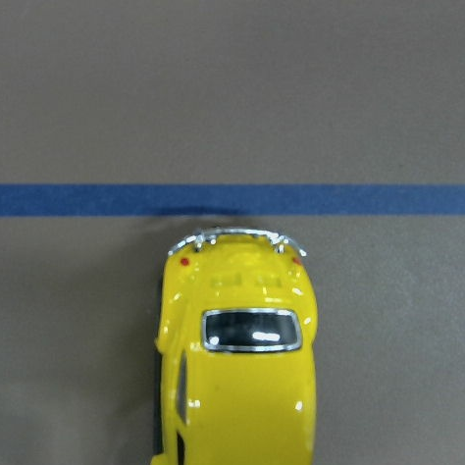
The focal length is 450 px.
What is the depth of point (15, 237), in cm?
14.1
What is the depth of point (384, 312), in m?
0.15
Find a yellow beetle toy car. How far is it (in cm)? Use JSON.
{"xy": [236, 378], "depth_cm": 11.4}
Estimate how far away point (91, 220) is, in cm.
14.2
